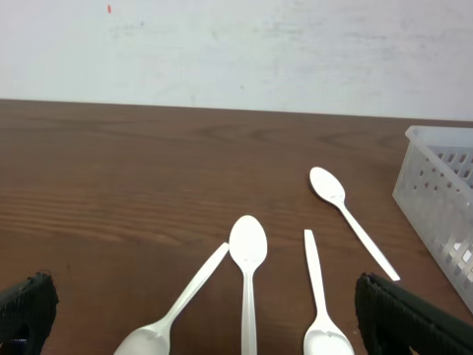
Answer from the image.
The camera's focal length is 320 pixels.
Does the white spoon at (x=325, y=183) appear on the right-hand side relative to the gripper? Yep
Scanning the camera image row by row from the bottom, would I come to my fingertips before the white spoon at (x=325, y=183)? Yep
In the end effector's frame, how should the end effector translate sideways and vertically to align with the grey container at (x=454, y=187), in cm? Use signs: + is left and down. (-22.1, 5.7)
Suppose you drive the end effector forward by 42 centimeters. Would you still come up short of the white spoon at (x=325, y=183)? Nope
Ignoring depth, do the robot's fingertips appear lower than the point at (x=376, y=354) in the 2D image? Nope
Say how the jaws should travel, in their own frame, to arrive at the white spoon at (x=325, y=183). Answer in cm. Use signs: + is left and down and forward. (-15.3, 10.9, 28.3)
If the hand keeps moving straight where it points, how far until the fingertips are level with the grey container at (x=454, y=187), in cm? 17.5
